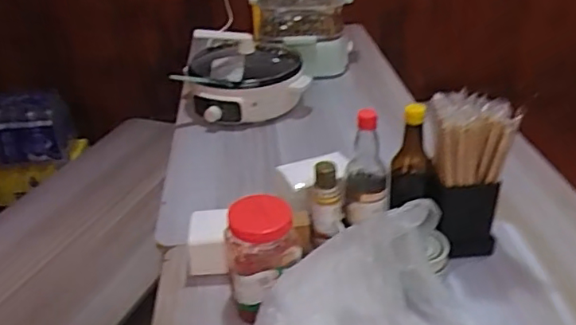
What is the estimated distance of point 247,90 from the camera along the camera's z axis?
143.7cm

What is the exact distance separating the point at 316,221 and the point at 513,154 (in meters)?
1.128

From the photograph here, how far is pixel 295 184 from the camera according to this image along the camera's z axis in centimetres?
112.5

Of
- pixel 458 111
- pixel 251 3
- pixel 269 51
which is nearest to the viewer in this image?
pixel 458 111

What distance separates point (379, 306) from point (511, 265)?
40.8 centimetres

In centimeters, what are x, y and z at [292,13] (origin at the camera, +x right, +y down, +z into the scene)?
(1.4, -48.5, 187.9)

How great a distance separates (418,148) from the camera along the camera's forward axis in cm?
90.6

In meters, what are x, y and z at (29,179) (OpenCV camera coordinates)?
(-1.004, 0.067, 2.205)

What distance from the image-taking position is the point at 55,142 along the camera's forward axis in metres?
2.171

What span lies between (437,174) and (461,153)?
2.30 inches

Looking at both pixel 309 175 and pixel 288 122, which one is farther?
pixel 288 122

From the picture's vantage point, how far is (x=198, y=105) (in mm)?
1474

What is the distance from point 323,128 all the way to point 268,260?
2.306 feet

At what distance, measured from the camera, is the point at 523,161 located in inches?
71.46

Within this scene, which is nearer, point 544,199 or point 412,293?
point 412,293

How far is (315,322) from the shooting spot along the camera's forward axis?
63.3 cm

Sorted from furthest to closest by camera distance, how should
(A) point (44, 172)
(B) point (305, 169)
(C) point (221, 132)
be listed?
(A) point (44, 172), (C) point (221, 132), (B) point (305, 169)

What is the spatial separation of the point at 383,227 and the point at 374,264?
0.041 meters

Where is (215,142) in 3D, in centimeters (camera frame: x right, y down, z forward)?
(-18.8, -5.2, 148.5)

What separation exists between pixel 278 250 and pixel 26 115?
5.401 ft

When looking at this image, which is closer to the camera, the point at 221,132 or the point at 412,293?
the point at 412,293

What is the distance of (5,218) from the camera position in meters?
1.992

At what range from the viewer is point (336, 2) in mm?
1727
